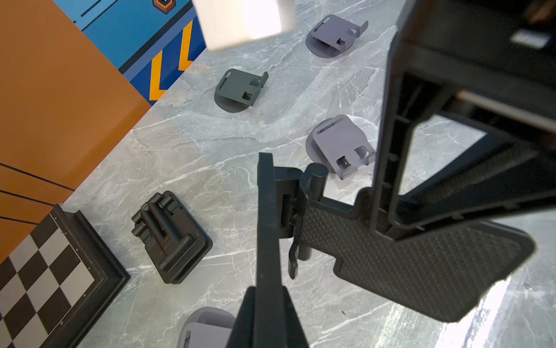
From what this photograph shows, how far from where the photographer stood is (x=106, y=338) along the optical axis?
0.27m

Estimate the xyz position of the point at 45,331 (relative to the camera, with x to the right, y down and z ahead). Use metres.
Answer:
(-0.275, 0.175, 0.243)

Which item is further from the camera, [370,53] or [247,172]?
[370,53]

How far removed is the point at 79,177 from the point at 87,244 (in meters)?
0.16

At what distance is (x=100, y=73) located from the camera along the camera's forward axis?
33.0 cm

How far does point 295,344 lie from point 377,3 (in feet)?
1.73

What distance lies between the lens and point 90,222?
13.16 inches

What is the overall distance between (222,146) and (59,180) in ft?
0.94

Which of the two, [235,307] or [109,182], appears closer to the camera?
[235,307]

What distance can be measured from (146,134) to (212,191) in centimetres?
18.0

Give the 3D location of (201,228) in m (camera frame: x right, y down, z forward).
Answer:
(-0.108, 0.070, 0.299)

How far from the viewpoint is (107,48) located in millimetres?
323

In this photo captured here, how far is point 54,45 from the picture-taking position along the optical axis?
0.28 metres

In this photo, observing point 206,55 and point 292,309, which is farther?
point 206,55

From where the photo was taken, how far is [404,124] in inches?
2.63

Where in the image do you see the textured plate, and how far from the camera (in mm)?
[428, 269], 100 mm

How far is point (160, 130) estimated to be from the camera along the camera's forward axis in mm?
386

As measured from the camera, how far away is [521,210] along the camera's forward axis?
0.07 meters

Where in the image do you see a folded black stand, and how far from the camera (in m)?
[170, 235], 0.272 m
